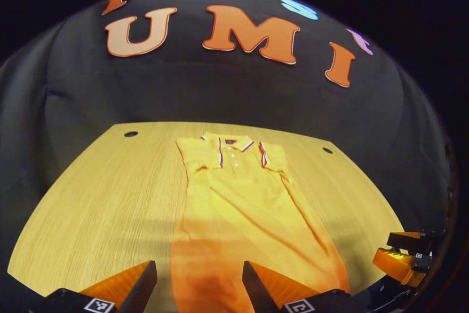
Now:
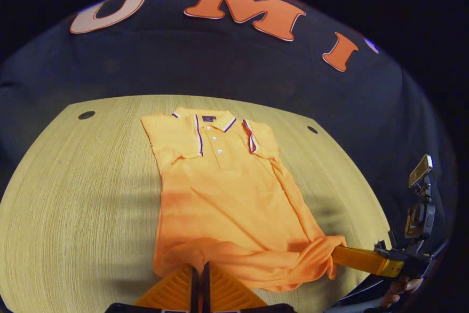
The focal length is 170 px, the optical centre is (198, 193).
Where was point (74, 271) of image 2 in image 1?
[104, 240]
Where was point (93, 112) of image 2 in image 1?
[136, 132]
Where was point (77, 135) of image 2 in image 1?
[123, 148]
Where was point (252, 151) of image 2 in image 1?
[263, 166]
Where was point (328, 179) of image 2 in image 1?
[336, 189]
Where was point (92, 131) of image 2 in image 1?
[136, 146]
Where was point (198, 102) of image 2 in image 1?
[223, 129]
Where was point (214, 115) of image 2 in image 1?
[234, 138]
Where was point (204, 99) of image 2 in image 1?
[228, 126]
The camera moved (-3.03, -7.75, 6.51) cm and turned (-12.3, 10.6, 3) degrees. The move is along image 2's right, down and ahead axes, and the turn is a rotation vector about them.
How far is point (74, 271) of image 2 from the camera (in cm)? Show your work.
Match in image 1: (104, 240)
Lens distortion: too large to triangulate
Depth by eye ≈ 17.0 cm
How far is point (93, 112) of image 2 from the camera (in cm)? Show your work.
Match in image 1: (136, 132)
Lens distortion: too large to triangulate
Depth by eye ≈ 41.1 cm
